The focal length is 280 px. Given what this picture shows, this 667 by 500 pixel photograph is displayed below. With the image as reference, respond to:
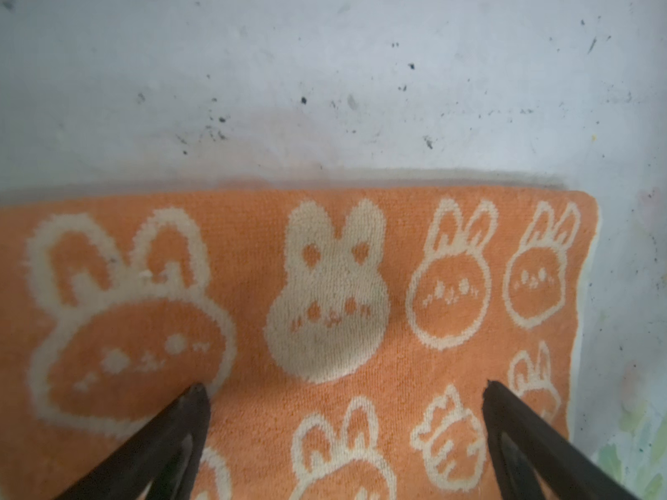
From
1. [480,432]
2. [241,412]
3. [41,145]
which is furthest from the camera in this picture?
[480,432]

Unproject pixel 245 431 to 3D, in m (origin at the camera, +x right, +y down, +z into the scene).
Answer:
(-0.031, 0.060, 0.104)

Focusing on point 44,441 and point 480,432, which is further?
point 480,432

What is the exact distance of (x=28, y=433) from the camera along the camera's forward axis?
80mm

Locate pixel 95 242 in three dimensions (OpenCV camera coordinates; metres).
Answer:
(-0.061, -0.002, 0.076)

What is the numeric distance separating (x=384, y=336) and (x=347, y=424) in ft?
0.119

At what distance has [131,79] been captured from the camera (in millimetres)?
86

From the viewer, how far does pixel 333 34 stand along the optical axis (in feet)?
0.340

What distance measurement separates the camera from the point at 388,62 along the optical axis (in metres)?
0.113

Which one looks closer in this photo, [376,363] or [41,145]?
[41,145]

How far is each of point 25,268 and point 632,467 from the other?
0.393 meters

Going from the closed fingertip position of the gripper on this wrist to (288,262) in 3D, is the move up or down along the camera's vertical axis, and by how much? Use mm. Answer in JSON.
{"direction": "up", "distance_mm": 44}

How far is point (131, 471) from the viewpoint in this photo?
67 millimetres

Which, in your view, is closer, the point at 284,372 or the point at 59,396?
the point at 59,396

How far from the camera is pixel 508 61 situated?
13.4cm

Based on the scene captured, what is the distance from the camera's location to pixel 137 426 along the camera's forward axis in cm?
9.2

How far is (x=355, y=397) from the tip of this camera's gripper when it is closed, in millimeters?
25

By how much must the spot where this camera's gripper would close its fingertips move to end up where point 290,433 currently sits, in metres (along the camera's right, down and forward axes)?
(-0.020, 0.017, 0.014)

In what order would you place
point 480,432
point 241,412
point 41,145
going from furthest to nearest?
point 480,432 > point 241,412 > point 41,145

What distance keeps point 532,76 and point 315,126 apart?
0.125m

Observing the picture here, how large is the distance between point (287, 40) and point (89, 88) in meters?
0.062

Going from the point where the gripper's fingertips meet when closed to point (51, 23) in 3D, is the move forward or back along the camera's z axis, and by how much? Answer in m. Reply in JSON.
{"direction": "back", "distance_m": 0.017}

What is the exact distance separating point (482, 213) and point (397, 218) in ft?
0.150

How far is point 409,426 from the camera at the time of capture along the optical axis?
12.9 centimetres

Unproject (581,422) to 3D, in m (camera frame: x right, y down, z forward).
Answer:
(0.174, 0.113, 0.192)

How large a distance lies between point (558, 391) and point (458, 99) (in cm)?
16.9

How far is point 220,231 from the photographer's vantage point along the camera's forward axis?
8.7 cm
